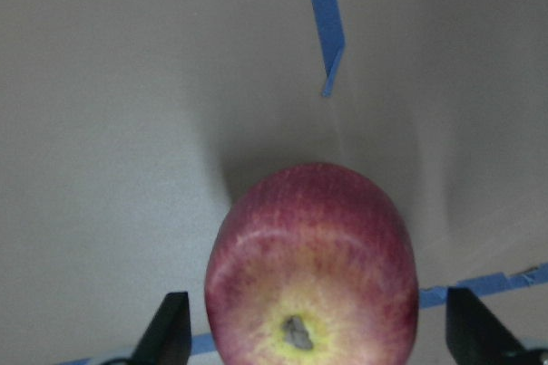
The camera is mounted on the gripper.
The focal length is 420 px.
distance from fingertips to the red apple?
(A) 2.6 inches (B) 1.7 inches
B
